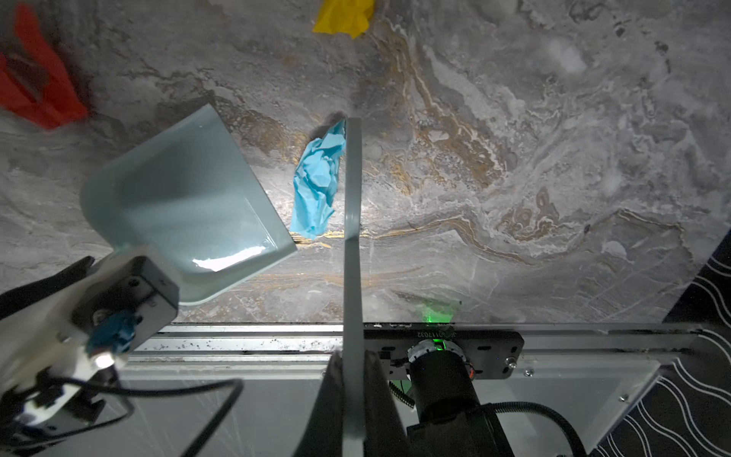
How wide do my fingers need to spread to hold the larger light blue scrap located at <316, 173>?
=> 3.4 centimetres
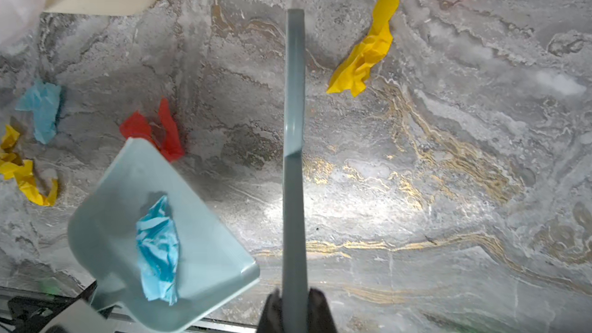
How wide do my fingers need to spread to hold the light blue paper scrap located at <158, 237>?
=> 3.3 centimetres
